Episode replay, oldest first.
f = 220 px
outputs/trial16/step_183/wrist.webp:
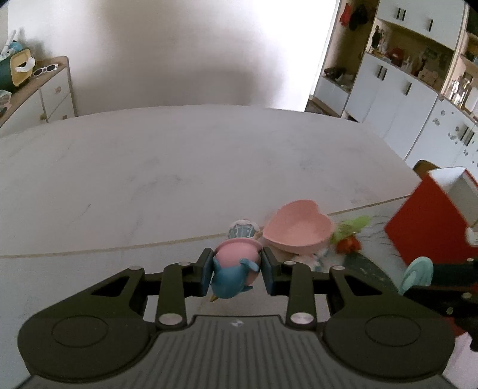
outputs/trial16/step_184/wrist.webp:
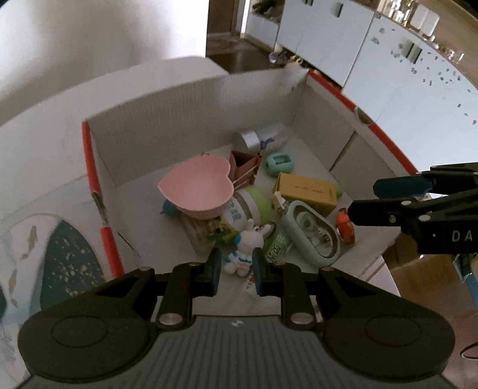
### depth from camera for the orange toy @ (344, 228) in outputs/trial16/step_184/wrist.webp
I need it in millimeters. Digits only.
233

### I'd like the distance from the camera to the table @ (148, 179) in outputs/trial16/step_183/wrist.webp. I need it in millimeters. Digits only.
262

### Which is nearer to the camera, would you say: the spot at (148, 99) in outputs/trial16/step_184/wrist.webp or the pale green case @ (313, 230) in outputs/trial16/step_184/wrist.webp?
spot at (148, 99) in outputs/trial16/step_184/wrist.webp

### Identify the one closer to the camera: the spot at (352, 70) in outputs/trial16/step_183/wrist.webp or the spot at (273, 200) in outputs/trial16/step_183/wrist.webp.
spot at (273, 200) in outputs/trial16/step_183/wrist.webp

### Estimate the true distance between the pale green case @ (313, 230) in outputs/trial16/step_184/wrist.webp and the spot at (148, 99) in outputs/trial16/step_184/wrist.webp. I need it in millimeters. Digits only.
213

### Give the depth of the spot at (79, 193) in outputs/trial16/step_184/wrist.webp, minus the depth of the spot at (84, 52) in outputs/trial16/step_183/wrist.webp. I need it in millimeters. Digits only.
-394

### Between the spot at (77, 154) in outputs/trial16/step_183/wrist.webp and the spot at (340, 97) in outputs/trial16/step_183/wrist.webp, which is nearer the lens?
spot at (77, 154) in outputs/trial16/step_183/wrist.webp

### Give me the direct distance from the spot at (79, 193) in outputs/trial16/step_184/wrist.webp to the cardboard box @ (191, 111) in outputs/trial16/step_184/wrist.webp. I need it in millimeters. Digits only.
177

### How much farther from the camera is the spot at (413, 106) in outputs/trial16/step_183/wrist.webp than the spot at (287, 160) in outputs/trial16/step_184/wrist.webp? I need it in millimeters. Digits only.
1095

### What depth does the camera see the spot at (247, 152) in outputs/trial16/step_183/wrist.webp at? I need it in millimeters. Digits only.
329

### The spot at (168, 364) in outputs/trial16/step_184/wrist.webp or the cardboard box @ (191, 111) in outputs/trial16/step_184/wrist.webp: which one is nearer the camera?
spot at (168, 364) in outputs/trial16/step_184/wrist.webp

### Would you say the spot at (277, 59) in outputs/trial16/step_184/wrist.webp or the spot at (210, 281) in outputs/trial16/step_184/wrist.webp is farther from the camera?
spot at (277, 59) in outputs/trial16/step_184/wrist.webp

